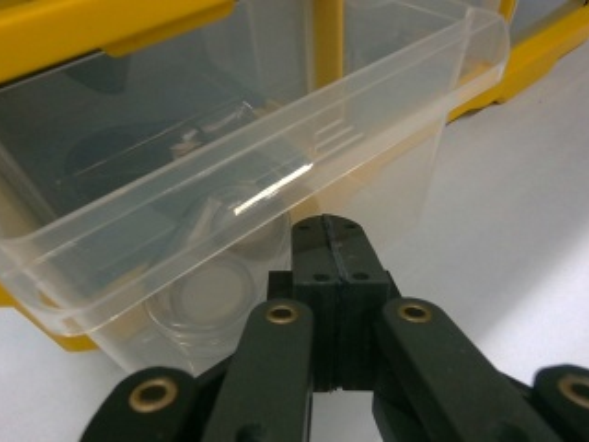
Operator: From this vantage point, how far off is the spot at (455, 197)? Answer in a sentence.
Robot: Its depth is about 20.1 centimetres.
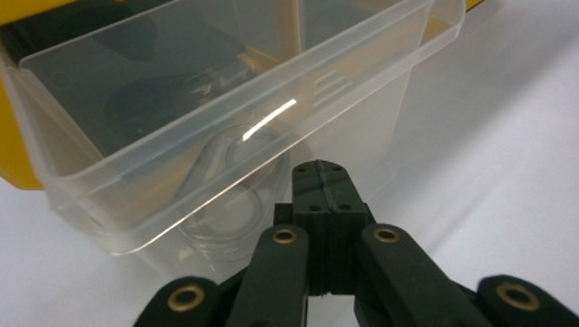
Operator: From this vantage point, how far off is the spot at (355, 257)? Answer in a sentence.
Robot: Its depth is about 7.6 centimetres.
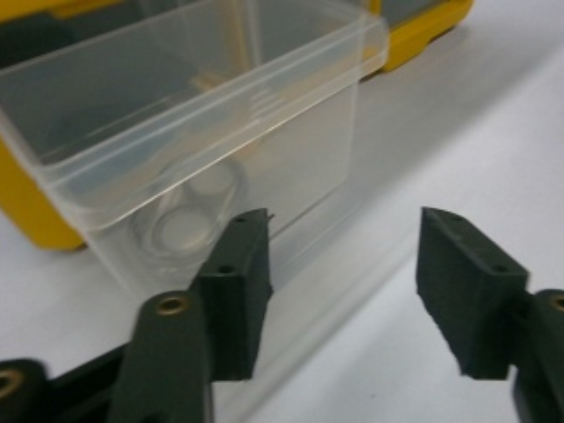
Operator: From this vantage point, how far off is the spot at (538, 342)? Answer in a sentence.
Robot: Its depth is about 5.8 centimetres.
